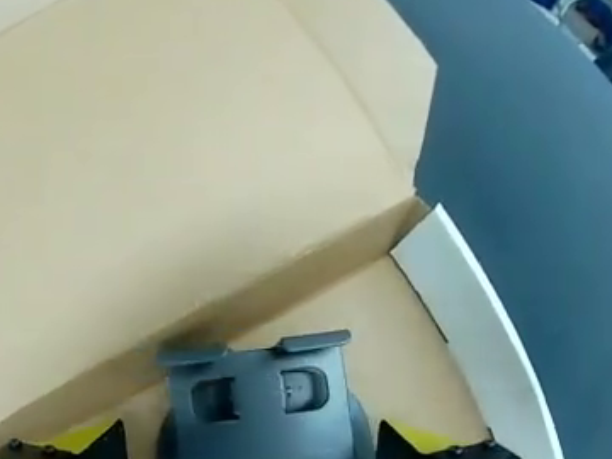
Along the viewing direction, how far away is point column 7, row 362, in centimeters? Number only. 7.7
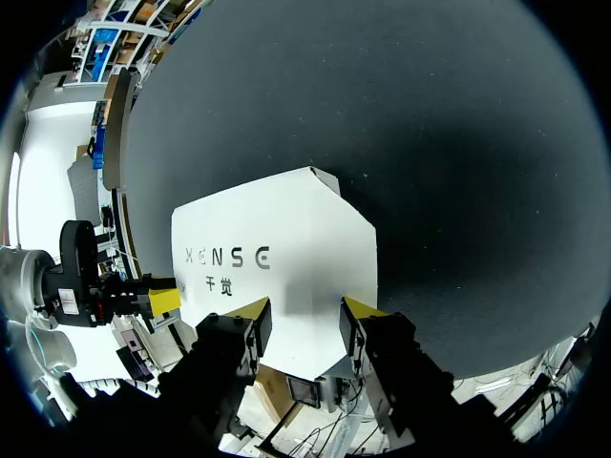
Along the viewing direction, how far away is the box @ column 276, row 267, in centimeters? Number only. 12.8
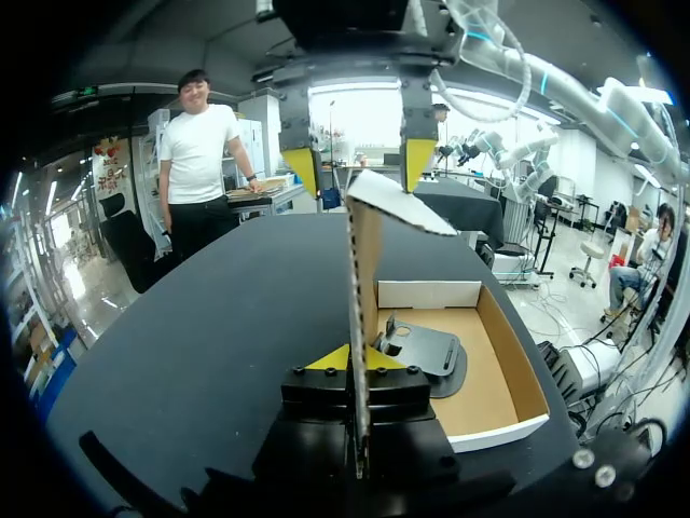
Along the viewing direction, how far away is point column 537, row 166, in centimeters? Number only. 112.1
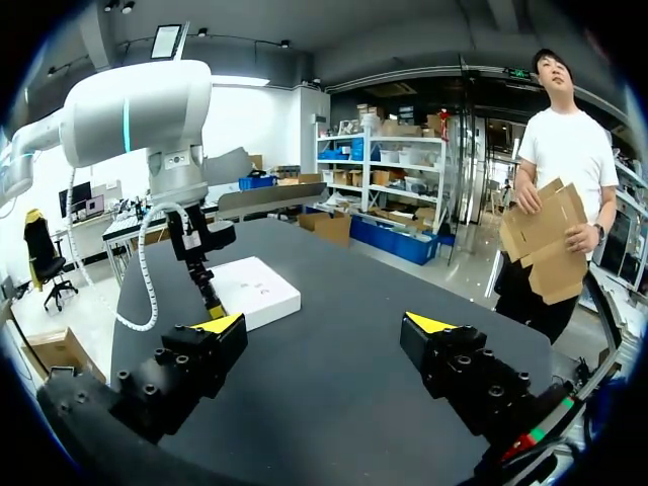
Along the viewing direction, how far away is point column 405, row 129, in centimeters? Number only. 226.0
